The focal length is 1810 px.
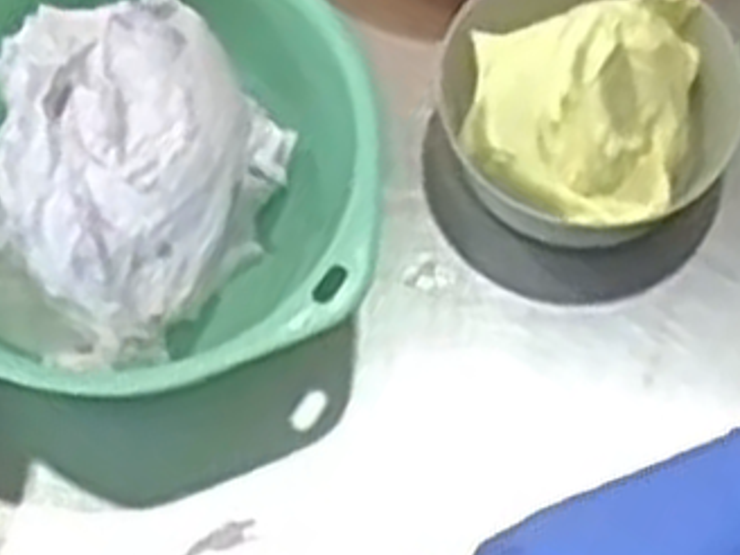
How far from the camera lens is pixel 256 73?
70.6cm

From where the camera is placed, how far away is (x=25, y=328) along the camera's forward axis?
0.666m

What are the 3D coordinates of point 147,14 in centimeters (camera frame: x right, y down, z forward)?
(-8.0, -9.5, 65.6)

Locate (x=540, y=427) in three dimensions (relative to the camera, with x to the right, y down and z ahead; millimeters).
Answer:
(65, 57, 693)

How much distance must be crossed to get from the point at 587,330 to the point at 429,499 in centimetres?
9.2

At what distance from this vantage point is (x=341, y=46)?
67.4cm

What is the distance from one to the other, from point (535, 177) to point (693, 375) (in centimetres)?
9.9

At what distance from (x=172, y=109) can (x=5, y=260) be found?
0.266 feet

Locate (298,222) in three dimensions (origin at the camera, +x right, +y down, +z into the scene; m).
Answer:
(-0.027, -0.021, 0.693)

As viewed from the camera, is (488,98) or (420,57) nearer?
(488,98)

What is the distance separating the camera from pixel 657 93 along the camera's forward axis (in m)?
0.680

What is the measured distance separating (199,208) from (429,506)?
14.3 centimetres

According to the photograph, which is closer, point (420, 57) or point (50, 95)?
point (50, 95)

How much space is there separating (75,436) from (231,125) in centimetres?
13.4

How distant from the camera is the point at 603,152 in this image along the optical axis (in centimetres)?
67.1

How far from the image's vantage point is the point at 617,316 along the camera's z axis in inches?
27.80

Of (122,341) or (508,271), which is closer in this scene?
(122,341)

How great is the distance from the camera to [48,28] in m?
0.646

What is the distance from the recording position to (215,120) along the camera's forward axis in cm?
65.2

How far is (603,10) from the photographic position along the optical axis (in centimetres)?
68.2
